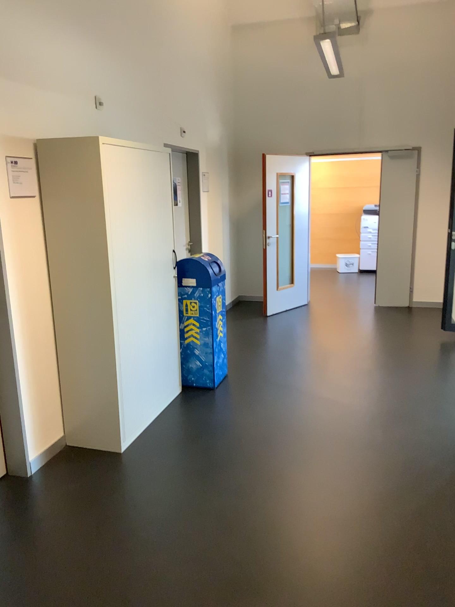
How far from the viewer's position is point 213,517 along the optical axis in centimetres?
250

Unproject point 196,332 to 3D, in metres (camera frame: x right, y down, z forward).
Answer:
(-0.24, 0.28, 3.97)

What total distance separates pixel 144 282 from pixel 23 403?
107 centimetres

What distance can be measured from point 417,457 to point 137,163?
2.47 meters

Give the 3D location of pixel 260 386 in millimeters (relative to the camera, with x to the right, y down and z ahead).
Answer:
(282, 739, 4156)

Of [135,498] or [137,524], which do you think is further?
[135,498]

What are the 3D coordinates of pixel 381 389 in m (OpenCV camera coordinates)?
(1.23, 0.73, 4.00)

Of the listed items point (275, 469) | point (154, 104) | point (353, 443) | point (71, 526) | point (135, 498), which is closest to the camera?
point (71, 526)

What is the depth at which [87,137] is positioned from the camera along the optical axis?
289cm

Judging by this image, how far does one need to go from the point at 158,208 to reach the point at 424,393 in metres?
2.44

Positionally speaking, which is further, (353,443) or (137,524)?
(353,443)

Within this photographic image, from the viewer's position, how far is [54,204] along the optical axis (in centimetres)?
292

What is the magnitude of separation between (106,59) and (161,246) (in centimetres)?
139

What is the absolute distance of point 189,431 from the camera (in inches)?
134

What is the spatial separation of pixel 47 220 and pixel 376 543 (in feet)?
7.94

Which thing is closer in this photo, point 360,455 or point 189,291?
point 360,455

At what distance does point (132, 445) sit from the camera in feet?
10.6

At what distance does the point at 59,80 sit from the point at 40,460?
2.29 m

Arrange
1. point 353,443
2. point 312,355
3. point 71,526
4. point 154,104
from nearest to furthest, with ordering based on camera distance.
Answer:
point 71,526, point 353,443, point 154,104, point 312,355

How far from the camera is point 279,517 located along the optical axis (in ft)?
8.15

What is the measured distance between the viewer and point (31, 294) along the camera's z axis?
2.87 m

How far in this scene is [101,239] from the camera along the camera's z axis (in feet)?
9.45

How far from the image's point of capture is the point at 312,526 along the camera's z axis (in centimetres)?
241
